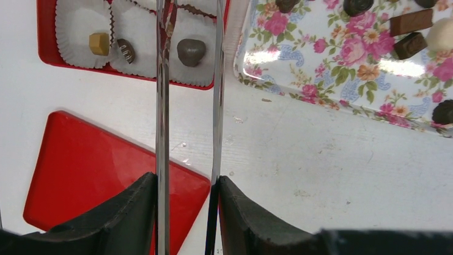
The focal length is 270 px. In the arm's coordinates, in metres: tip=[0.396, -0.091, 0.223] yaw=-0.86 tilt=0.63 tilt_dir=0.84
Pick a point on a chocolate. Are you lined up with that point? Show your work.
Chocolate: at (408, 22)
Where the gripper would land if it went straight down: (208, 120)
Offset right in the image ≈ 0.216 m
Offset up in the image ≈ 0.114 m
Image right, in the arm's axes = (cos(yaw), sin(yaw)) = (cos(-0.86), sin(-0.86)) = (0.652, -0.758)
Image up, in the arm's axes = (-sin(yaw), cos(yaw)) = (0.758, 0.652)
Move = offset right × image right + offset up × image up = 0.216 × (0.652, -0.758) + 0.114 × (0.758, 0.652) = (0.227, -0.089) m
Goal = tip + move = (0.396, -0.091) + (0.227, -0.089) = (0.623, -0.180) m
Distance to move = √(0.227² + (-0.089)²) = 0.244 m
Lined up (within 0.02 m)? 0.244 ≥ 0.02, so no
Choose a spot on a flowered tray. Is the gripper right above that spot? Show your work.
Flowered tray: at (315, 55)
Where the gripper would land if it went straight down: (208, 120)
Offset right in the image ≈ 0.126 m
Offset up in the image ≈ 0.082 m
Image right, in the arm's axes = (cos(yaw), sin(yaw)) = (cos(-0.86), sin(-0.86)) = (0.652, -0.758)
Image up, in the arm's axes = (-sin(yaw), cos(yaw)) = (0.758, 0.652)
Move = offset right × image right + offset up × image up = 0.126 × (0.652, -0.758) + 0.082 × (0.758, 0.652) = (0.144, -0.042) m
Goal = tip + move = (0.396, -0.091) + (0.144, -0.042) = (0.540, -0.133) m
Distance to move = √(0.144² + (-0.042)²) = 0.150 m
Lined up (within 0.02 m)? 0.150 ≥ 0.02, so no
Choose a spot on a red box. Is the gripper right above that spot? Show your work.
Red box: at (47, 41)
Where the gripper would land if it went straight down: (208, 120)
Offset right in the image ≈ -0.182 m
Offset up in the image ≈ 0.096 m
Image right, in the arm's axes = (cos(yaw), sin(yaw)) = (cos(-0.86), sin(-0.86)) = (0.652, -0.758)
Image up, in the arm's axes = (-sin(yaw), cos(yaw)) = (0.758, 0.652)
Move = offset right × image right + offset up × image up = -0.182 × (0.652, -0.758) + 0.096 × (0.758, 0.652) = (-0.046, 0.201) m
Goal = tip + move = (0.396, -0.091) + (-0.046, 0.201) = (0.350, 0.110) m
Distance to move = √((-0.046)² + 0.201²) = 0.206 m
Lined up (within 0.02 m)? 0.206 ≥ 0.02, so no
